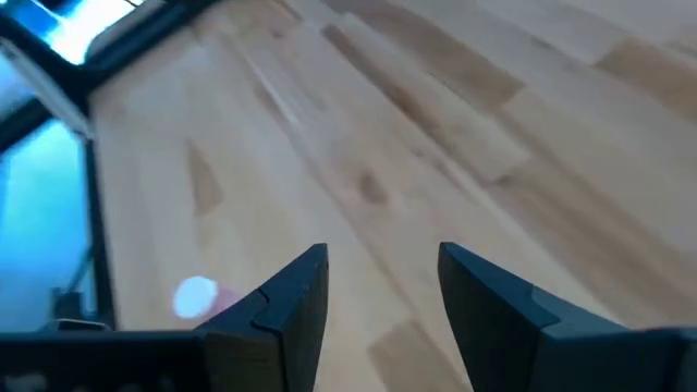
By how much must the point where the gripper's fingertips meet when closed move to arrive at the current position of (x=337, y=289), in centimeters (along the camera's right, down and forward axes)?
(-2.4, 5.0, 15.1)

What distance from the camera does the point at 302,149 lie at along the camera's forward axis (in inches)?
13.27

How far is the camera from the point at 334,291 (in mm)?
260

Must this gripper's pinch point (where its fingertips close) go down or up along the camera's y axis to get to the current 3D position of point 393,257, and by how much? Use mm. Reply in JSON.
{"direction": "down", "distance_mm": 26}

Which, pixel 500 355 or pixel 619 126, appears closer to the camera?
pixel 500 355

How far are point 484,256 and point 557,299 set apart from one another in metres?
0.176

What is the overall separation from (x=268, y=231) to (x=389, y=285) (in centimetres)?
11.9

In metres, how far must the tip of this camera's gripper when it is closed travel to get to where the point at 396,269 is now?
0.148

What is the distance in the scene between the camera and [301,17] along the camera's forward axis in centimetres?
44.3

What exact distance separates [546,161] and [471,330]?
20.9cm

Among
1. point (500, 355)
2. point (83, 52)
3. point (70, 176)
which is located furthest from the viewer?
point (83, 52)

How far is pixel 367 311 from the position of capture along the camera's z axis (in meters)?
0.245

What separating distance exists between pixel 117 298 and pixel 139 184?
0.428 ft

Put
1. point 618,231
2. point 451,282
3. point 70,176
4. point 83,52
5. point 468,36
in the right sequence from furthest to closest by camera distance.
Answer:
point 83,52
point 70,176
point 468,36
point 618,231
point 451,282

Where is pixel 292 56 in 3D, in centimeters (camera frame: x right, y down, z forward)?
(-7.4, -16.4, 41.1)

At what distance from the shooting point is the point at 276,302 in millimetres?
68

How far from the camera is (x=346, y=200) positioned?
29.4 centimetres

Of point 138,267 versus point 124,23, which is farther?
point 124,23

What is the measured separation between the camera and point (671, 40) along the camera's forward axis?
0.865 ft

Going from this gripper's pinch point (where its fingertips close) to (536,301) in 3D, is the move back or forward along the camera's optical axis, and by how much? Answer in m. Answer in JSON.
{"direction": "back", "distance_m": 0.041}

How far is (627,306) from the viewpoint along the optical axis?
0.199 meters

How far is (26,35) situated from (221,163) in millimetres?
358

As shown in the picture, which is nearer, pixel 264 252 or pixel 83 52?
pixel 264 252

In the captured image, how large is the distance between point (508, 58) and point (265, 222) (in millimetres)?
257

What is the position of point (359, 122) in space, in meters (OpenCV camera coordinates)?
(0.004, -0.069, 0.328)

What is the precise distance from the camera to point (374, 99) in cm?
33.6

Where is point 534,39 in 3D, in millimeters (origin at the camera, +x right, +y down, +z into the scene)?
(156, -137, 306)
